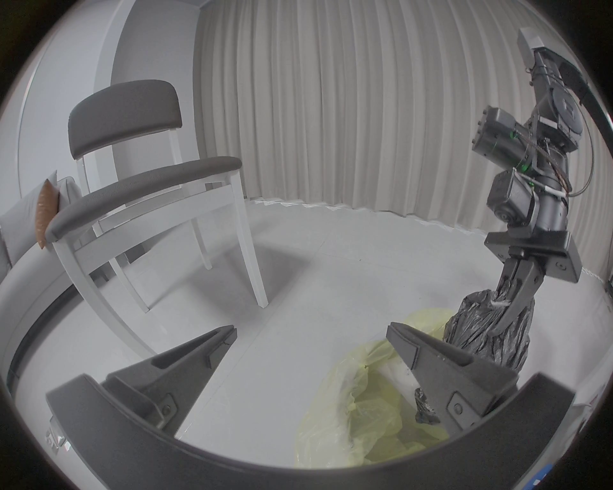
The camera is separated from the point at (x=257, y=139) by 1.30 meters.
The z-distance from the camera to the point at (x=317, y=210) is 1.30 meters.
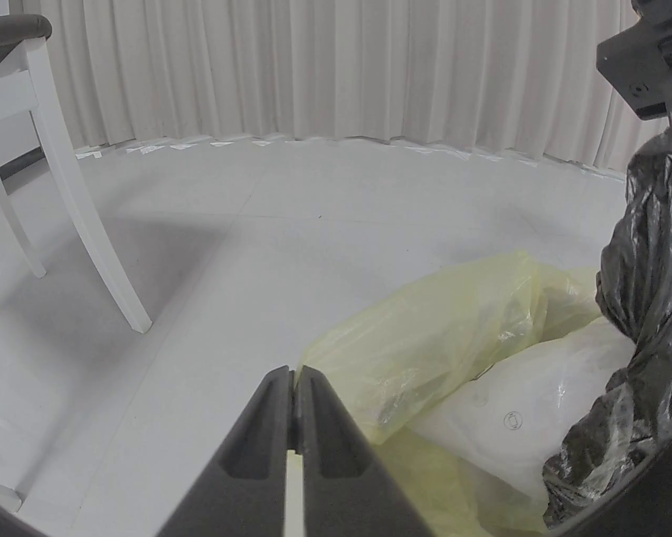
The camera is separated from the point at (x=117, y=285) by 0.30 meters.
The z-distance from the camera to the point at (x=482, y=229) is 0.66 meters.
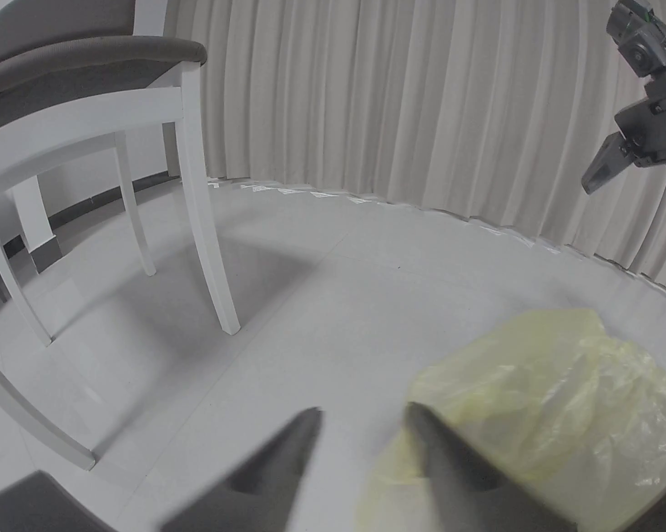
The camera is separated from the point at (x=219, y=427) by 0.26 meters.
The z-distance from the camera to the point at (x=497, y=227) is 1.03 meters.
